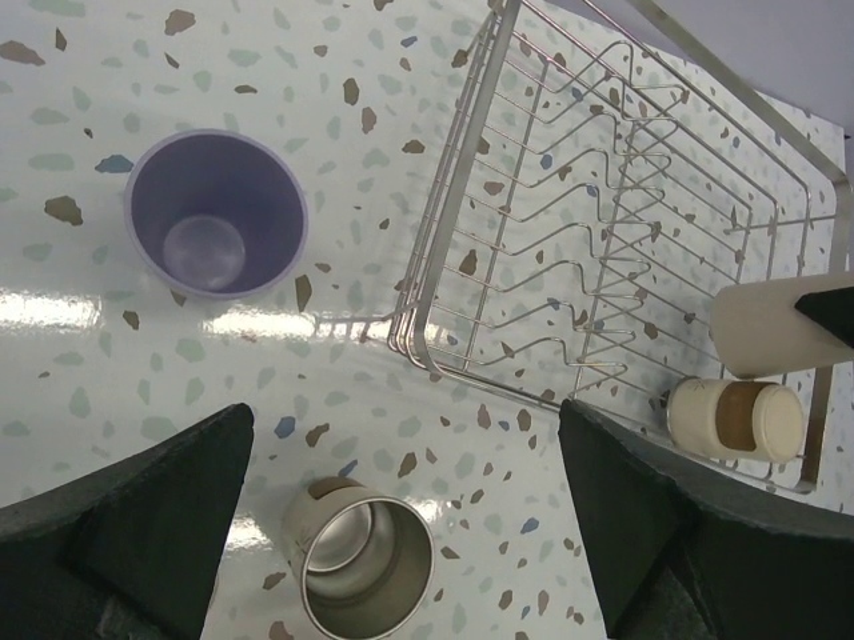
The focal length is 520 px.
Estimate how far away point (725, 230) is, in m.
0.581
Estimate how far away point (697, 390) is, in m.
0.475
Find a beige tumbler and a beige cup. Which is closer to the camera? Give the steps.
Beige tumbler: at (763, 339), depth ≈ 42.1 cm
Beige cup: at (356, 543), depth ≈ 36.2 cm
Depths: 36.2 < 42.1
Closer: beige cup
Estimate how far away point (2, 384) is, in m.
0.277
